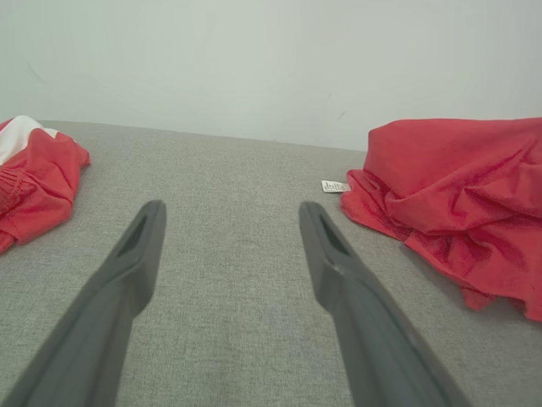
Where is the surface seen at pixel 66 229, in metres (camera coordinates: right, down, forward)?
(-0.165, 0.021, 0.249)

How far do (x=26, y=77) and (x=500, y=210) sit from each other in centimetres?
73.4

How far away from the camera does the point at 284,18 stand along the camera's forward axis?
0.579 meters

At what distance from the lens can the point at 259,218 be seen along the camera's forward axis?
0.302m

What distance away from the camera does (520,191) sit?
272 mm

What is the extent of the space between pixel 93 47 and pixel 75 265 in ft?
1.625

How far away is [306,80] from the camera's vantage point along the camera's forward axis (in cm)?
63.9

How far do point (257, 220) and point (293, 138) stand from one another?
0.426 meters

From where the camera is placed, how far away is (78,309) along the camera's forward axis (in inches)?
2.51

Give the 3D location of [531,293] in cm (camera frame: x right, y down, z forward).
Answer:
(18.6, 6.5, 26.2)

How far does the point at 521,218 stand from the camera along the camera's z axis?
0.285m

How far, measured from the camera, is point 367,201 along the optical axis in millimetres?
331

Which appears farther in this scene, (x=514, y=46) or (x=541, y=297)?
(x=514, y=46)

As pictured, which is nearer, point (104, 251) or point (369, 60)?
point (104, 251)

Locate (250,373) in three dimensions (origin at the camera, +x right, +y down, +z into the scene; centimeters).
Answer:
(-1.2, 9.9, 19.2)

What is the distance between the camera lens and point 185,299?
220 mm

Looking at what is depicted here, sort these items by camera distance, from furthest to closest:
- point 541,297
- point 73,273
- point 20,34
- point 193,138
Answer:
point 20,34 > point 193,138 > point 541,297 > point 73,273

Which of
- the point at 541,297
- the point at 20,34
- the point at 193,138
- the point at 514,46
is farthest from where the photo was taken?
the point at 514,46

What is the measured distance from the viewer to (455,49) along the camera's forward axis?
0.648 m

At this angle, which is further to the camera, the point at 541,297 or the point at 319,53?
the point at 319,53

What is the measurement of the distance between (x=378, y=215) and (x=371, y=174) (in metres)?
0.042

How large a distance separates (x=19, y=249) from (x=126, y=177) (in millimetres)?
125

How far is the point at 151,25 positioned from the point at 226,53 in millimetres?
139
